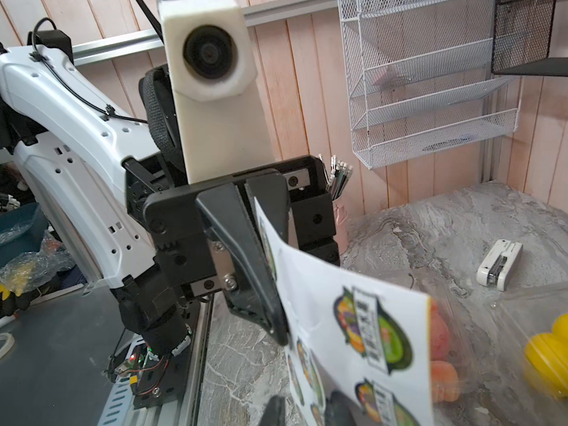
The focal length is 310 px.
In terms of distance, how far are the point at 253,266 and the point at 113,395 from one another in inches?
18.93

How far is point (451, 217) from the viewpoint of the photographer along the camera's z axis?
658mm

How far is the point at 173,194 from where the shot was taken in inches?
6.68

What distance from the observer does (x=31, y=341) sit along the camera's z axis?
2.105ft

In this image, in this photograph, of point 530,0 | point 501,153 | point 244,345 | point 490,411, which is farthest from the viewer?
point 501,153

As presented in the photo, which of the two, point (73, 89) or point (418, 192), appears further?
point (418, 192)

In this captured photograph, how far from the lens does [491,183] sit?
2.445 feet

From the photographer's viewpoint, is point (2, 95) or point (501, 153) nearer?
point (2, 95)

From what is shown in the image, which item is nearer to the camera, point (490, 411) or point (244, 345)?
point (490, 411)

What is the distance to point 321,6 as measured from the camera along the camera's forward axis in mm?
634

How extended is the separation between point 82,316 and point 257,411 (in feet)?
1.574

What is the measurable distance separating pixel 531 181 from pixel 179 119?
0.806m

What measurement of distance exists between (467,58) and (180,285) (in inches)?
25.26

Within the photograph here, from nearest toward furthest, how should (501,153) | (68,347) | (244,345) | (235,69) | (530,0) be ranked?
(235,69)
(244,345)
(530,0)
(68,347)
(501,153)

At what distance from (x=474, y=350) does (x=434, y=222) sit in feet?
1.086

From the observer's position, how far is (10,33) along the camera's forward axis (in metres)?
0.652

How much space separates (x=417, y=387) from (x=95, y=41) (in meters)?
0.789

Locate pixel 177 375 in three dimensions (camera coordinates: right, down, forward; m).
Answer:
(-0.156, 0.225, 0.464)

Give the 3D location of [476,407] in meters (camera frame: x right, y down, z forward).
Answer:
(0.215, 0.202, 0.319)

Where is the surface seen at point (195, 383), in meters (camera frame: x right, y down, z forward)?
(-0.127, 0.233, 0.455)

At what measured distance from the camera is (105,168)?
327 millimetres

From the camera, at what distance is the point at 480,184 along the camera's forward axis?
75.2 centimetres

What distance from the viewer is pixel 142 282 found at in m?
0.442
